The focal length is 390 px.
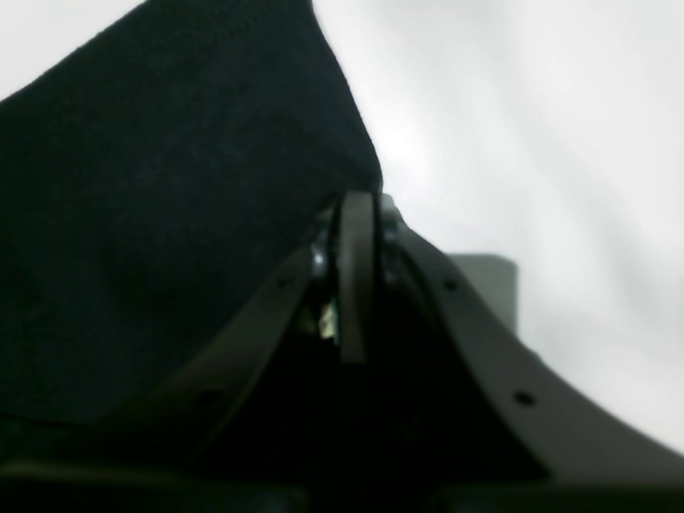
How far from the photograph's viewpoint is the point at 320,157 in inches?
5.51

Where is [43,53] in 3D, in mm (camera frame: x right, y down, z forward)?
(-125, -85, 170)

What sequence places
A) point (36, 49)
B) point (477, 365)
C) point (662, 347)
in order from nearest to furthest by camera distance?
1. point (477, 365)
2. point (662, 347)
3. point (36, 49)

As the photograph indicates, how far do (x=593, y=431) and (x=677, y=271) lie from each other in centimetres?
10.1

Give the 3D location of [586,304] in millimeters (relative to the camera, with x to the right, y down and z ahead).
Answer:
(80, 16, 123)

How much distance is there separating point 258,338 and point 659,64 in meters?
0.151

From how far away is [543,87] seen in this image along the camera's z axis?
12.8 cm

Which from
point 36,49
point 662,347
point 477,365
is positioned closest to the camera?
point 477,365

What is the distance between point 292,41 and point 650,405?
172 millimetres

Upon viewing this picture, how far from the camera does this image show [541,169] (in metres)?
0.127

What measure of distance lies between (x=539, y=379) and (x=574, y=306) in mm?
80

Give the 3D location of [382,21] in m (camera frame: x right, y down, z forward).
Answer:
(0.015, -0.084, 0.139)

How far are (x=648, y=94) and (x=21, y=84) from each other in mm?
242

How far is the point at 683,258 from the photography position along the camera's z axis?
0.382ft

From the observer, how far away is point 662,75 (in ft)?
0.396

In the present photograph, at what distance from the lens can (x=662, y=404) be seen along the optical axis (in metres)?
0.116

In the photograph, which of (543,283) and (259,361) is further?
(543,283)

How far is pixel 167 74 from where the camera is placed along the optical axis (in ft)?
0.495

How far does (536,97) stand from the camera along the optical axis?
12.8 cm

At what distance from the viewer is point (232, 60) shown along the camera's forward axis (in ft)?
0.481

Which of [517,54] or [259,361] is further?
[517,54]

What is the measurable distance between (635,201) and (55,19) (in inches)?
9.22

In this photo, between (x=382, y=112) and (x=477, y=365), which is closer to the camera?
(x=477, y=365)
